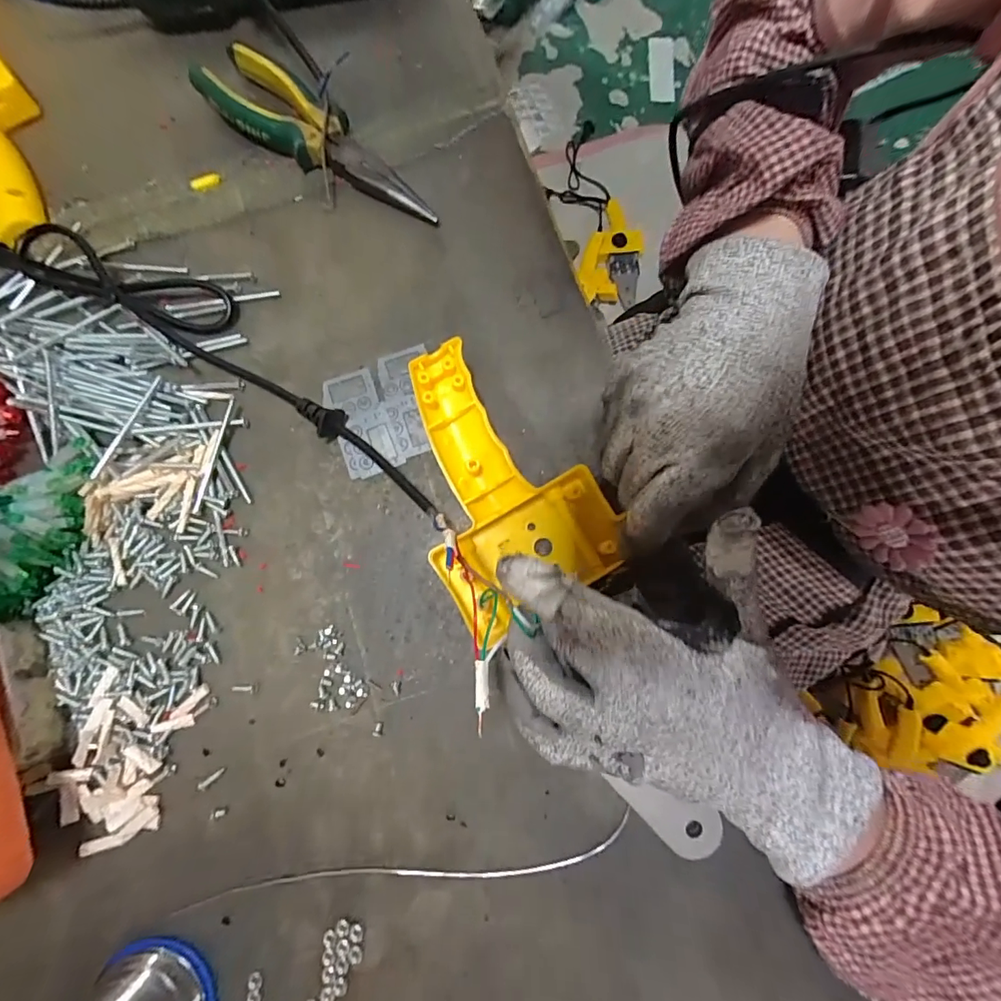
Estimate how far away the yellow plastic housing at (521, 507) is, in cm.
27.3
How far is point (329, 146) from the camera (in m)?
0.32
